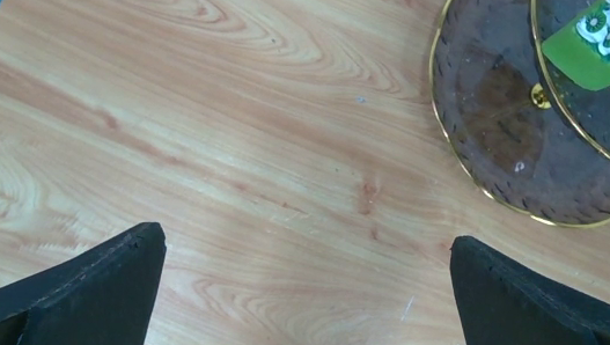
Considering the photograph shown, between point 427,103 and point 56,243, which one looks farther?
point 427,103

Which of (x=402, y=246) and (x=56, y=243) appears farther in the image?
(x=402, y=246)

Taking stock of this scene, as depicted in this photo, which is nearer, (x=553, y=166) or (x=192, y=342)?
(x=192, y=342)

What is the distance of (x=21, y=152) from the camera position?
1.225 feet

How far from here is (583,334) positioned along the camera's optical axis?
3.00 inches

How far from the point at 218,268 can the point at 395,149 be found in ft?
0.567

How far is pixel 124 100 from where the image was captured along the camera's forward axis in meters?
0.389

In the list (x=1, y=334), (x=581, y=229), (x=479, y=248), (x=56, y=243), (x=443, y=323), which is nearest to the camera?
(x=1, y=334)

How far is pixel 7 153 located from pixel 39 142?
0.079ft

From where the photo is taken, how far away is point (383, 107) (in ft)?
1.382

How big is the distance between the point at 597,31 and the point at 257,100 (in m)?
0.240

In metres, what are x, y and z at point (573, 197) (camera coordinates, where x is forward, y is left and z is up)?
(0.411, -0.223, -0.021)

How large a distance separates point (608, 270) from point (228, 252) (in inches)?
13.08

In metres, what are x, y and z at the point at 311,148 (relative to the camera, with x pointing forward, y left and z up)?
(0.408, -0.006, 0.019)

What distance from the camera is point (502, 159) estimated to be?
0.411m

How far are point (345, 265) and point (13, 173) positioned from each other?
0.262m

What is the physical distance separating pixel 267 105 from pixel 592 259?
31.3 centimetres

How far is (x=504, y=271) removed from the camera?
0.359ft

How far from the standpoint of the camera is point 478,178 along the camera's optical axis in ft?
1.303

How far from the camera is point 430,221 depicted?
0.416 meters

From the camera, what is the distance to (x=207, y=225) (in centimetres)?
38.8

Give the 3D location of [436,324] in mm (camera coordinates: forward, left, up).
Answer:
(406, -108, -125)

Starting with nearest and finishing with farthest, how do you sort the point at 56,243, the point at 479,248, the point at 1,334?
the point at 1,334
the point at 479,248
the point at 56,243
